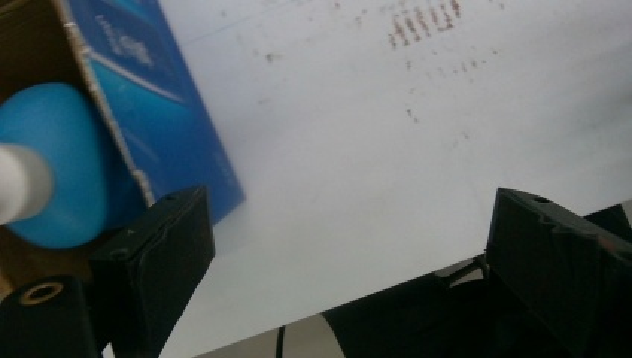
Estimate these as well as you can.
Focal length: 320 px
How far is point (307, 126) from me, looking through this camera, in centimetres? From the lens, point (307, 126) is about 31.6 cm away.
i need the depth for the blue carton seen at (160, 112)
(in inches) Relative to the camera, the blue carton seen at (160, 112) sits at a depth of 8.2 in.
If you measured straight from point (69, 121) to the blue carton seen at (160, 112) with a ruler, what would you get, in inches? Going straight from point (69, 121) to the blue carton seen at (160, 112) covers 2.3 in.
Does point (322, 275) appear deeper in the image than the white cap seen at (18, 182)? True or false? True.
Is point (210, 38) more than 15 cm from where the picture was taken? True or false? True.
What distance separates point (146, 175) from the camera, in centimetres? Point (146, 175) is at a depth of 16.4 cm.
